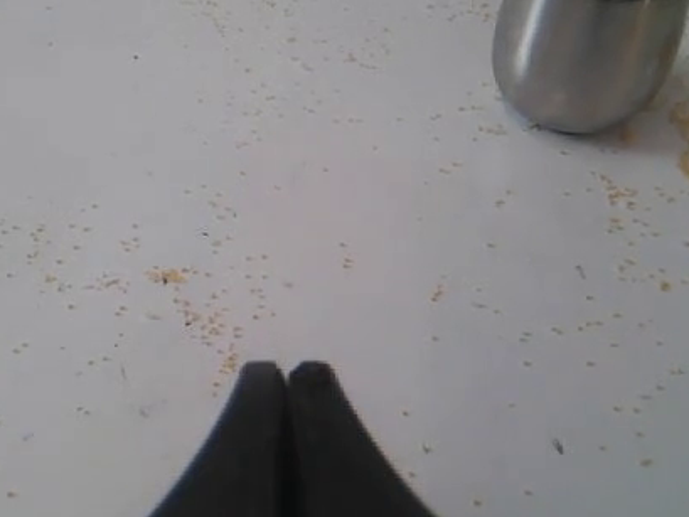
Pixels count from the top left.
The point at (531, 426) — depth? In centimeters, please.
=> about 26.4cm
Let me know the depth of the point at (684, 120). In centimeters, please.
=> about 38.8cm
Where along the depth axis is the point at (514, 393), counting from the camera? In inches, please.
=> about 10.7in
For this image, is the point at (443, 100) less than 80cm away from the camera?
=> yep
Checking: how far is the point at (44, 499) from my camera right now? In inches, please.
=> about 9.3in
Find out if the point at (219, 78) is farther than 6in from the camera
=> yep
